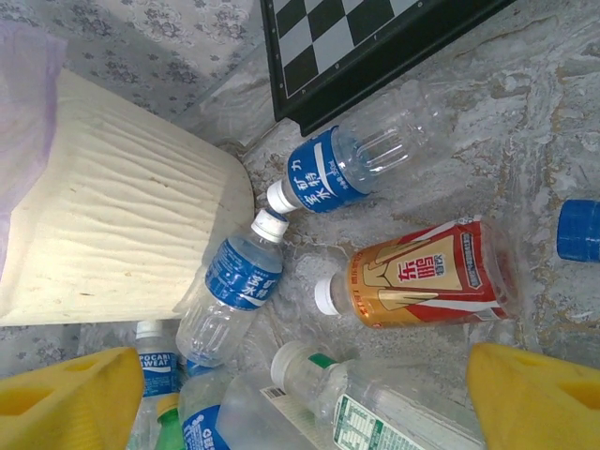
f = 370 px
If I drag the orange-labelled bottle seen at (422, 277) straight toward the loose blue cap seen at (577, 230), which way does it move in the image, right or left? right
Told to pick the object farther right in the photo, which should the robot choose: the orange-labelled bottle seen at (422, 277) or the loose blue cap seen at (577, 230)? the loose blue cap
